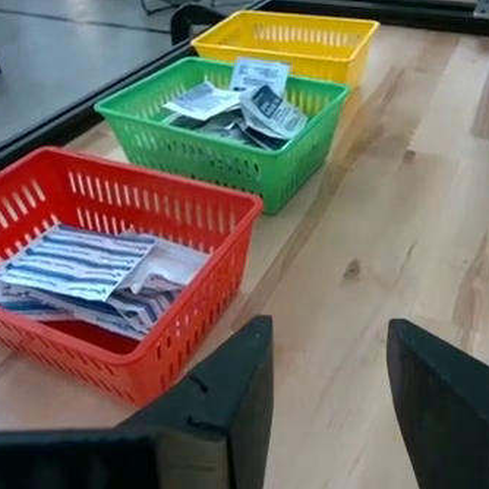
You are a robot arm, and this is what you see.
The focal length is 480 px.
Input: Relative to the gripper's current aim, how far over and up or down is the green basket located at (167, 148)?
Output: 9.7 centimetres left and 1.2 centimetres up, then it's aligned.
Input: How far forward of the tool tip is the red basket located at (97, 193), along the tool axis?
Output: 18.5 centimetres in the pointing direction.
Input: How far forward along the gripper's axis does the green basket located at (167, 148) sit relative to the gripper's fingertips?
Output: Approx. 24.0 centimetres.
